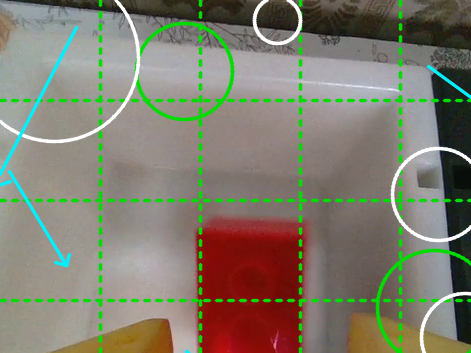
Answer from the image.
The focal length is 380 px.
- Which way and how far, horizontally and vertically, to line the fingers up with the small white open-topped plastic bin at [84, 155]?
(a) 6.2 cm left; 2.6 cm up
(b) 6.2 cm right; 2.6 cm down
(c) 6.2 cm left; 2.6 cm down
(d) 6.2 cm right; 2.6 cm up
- a
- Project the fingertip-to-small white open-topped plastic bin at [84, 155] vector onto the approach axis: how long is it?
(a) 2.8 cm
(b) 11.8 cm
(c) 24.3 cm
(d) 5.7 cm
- d
